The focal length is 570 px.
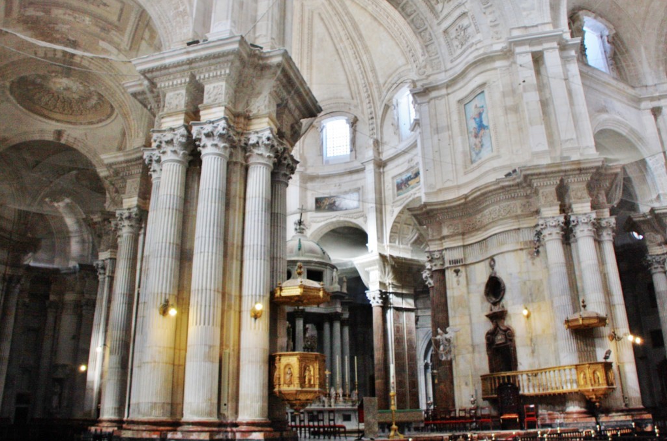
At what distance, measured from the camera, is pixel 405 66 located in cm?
2951

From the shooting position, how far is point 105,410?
1508cm

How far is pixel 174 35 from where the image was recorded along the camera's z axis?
14.7m

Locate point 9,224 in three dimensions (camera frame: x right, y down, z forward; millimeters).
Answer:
(-13078, 145, 23024)

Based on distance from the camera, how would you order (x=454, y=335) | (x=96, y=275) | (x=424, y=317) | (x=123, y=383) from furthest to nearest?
(x=424, y=317) > (x=96, y=275) > (x=454, y=335) > (x=123, y=383)

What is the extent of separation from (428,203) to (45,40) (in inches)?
542

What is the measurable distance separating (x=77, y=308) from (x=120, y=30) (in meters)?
13.2

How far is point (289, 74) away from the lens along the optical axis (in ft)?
45.6

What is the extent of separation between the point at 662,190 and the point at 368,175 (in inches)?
529

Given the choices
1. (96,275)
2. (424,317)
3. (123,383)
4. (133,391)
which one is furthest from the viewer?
(424,317)

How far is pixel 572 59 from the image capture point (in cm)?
2024

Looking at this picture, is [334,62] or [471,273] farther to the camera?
[334,62]

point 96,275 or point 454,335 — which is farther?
point 96,275

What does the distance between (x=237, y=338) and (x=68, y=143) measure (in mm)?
12447

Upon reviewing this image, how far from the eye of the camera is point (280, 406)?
40.6ft

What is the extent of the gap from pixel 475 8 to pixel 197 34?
475 inches

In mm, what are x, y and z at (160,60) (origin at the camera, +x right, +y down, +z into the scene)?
(-4054, -3741, 13386)

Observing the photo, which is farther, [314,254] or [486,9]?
[314,254]

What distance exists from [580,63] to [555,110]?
13.4 ft

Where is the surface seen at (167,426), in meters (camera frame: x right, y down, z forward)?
(-3.23, 4.00, 11.07)

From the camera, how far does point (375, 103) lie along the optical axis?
31.2 m

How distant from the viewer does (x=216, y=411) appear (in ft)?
37.0

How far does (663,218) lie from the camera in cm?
2176
